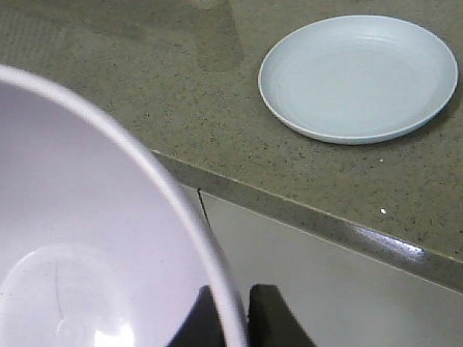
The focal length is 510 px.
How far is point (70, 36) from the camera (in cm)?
77.2
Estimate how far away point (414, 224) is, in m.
0.474
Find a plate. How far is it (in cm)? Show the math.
Pixel: (348, 79)
Edges: (258, 79), (457, 79)
Span in pixels = 457 - 258 = 199 px
Real span ≈ 21.5 cm
Distance from the camera = focal length * real span / span in pixels = 510 * 21.5 / 199 = 55.1 cm
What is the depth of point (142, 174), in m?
0.133
